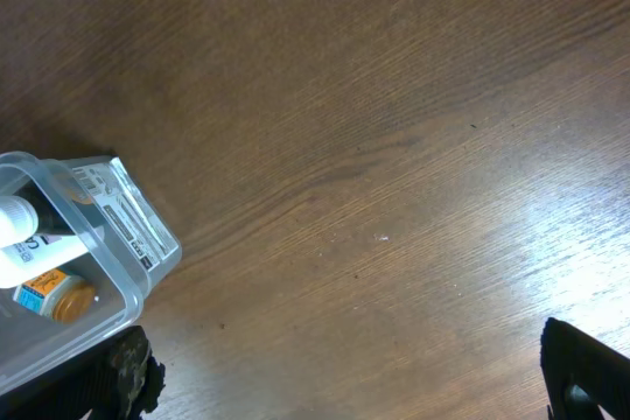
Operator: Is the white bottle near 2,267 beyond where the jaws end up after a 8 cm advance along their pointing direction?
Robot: Yes
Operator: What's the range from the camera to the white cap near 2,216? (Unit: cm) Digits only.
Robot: 22.3
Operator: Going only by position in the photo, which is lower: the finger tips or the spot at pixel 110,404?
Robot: The spot at pixel 110,404
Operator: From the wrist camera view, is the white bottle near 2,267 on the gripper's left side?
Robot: Yes
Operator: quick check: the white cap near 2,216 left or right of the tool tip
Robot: left
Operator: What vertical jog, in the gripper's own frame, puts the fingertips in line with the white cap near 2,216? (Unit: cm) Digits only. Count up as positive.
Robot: -2.6
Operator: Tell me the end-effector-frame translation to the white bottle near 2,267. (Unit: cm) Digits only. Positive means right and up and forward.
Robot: [-21.9, -6.8, 13.7]
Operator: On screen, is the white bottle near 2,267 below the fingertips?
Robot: No
